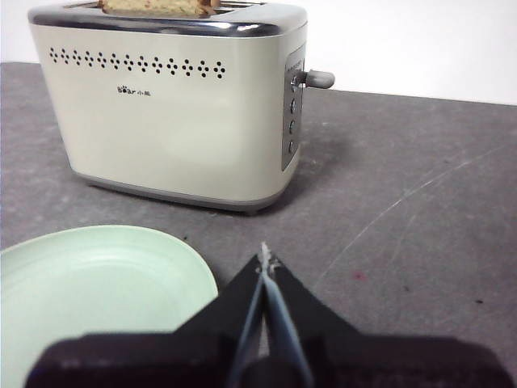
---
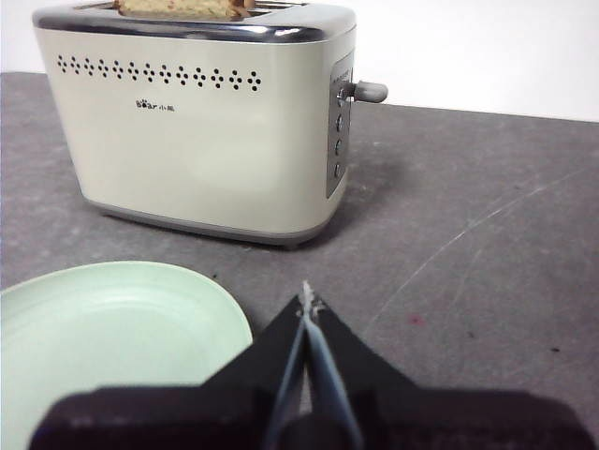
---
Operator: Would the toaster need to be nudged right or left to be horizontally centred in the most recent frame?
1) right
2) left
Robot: 1
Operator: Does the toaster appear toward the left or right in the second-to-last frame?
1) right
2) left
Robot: 2
